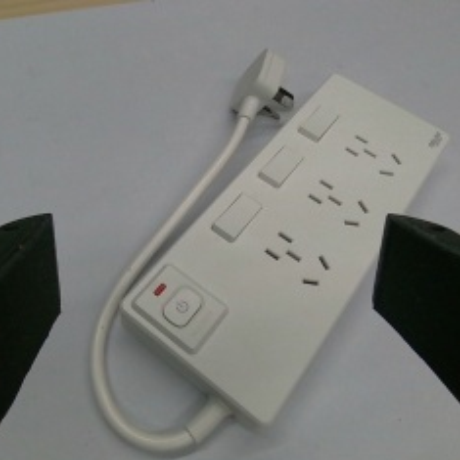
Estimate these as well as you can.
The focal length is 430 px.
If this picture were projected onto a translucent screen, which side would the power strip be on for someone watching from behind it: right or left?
left
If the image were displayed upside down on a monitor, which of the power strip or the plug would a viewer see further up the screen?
the power strip
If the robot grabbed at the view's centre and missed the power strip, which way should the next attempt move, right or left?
right
